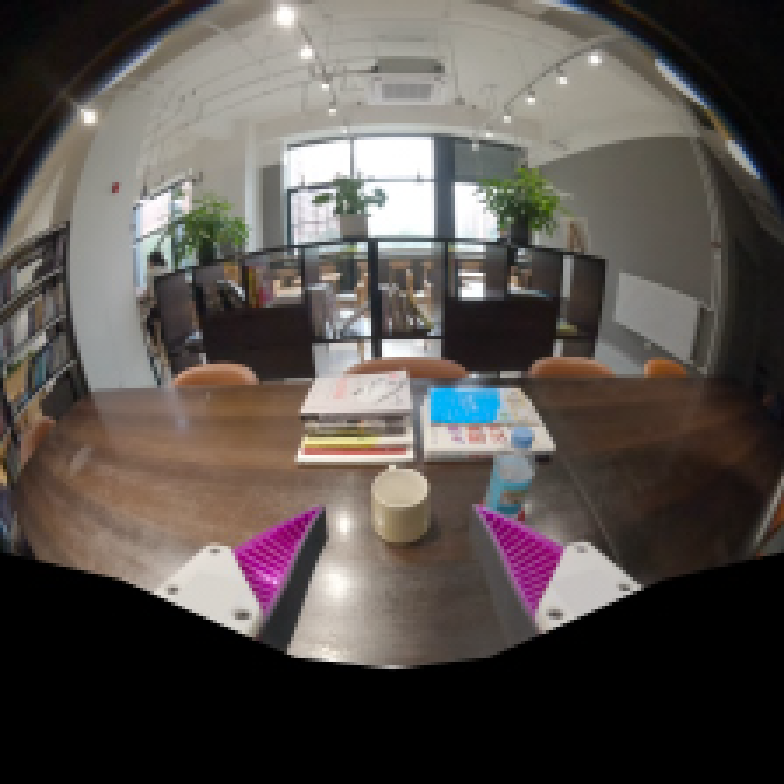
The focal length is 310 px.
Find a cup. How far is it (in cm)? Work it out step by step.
Location: (397, 495)
Endpoints: (372, 504), (428, 504)
Apparent span = 428 - 372 = 56 px
Real span ≈ 7.8 cm
Distance = focal length · real span / apparent span = 310 · 7.8 / 56 = 43.2 cm
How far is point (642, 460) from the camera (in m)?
0.532
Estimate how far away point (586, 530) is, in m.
0.406
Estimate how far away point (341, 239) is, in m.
1.482
